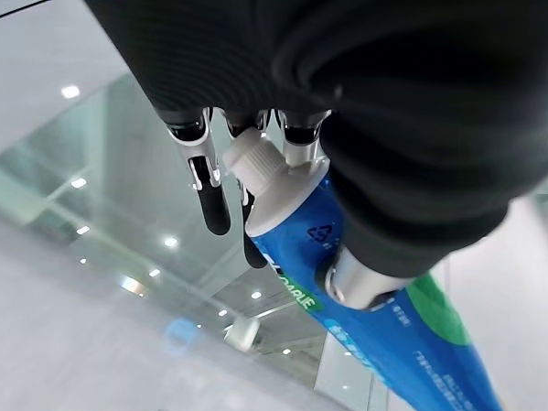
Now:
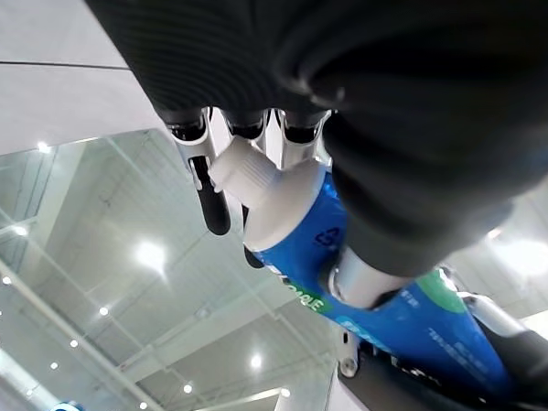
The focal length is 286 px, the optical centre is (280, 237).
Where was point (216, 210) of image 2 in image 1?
on the gripper
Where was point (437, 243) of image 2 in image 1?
on the gripper
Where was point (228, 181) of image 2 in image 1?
moved
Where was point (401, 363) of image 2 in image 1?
moved
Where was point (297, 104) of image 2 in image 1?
on the gripper
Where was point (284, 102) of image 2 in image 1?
on the gripper
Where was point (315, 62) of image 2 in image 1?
on the gripper
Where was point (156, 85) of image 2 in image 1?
on the gripper
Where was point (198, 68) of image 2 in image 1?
on the gripper
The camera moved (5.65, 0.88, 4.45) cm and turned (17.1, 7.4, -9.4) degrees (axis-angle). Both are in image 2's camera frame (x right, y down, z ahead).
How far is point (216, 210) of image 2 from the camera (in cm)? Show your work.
In image 1: it moves with the camera, so can't triangulate
Depth by eye ~ 16.3 cm
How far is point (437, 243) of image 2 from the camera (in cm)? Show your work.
In image 1: it moves with the camera, so can't triangulate
Depth by eye ~ 6.6 cm
